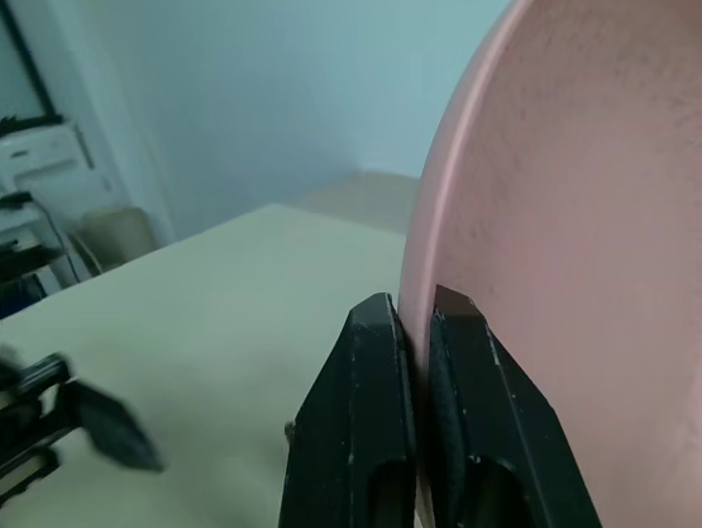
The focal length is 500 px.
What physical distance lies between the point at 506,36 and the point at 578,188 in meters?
0.07

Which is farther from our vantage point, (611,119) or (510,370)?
(611,119)

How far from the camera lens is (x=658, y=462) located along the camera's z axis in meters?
0.17

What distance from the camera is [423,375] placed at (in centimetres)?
7.5

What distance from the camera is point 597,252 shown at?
0.14m

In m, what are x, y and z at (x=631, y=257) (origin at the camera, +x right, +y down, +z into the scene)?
(0.088, -0.002, 0.154)

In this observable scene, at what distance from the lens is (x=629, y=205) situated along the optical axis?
152mm

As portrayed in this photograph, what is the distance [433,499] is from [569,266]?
3.43 inches

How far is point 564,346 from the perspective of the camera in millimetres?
135

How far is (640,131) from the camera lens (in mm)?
149

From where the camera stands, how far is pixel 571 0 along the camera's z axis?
4.40 inches

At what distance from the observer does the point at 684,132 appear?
0.16 m

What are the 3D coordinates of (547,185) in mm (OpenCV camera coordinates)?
(50, -20, 126)

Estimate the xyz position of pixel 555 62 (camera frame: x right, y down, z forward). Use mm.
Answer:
(49, -48, 118)

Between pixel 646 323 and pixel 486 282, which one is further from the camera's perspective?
pixel 646 323

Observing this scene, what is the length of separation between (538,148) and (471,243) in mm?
34

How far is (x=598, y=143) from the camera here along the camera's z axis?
13.8 cm

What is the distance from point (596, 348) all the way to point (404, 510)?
0.11 meters

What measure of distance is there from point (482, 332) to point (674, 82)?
13.0cm

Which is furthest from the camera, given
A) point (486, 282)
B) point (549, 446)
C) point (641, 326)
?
point (641, 326)

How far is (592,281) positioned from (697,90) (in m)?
0.07

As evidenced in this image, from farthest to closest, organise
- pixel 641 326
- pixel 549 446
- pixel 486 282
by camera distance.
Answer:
pixel 641 326 > pixel 486 282 > pixel 549 446
